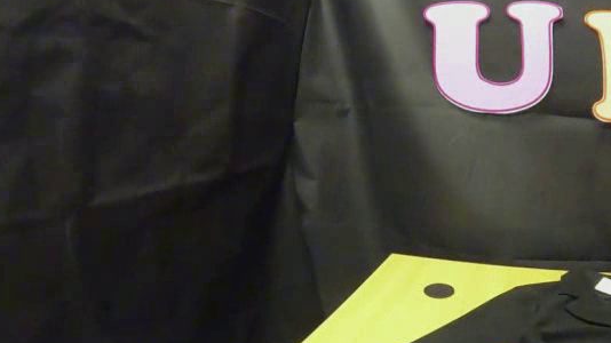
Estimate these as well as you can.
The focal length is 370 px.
Prompt: At what distance from the camera does the yellow wooden table at (371, 309) appear? No need to be exact. Spell it out.
Response: forty-eight centimetres

Prompt: At what distance from the camera does the point at (160, 97) appear? No need to be exact. Spell it out.
Response: fifty-five centimetres

Prompt: At what distance from the camera does the point at (429, 17) appear? No need to be exact. Spell it out.
Response: seventy-five centimetres

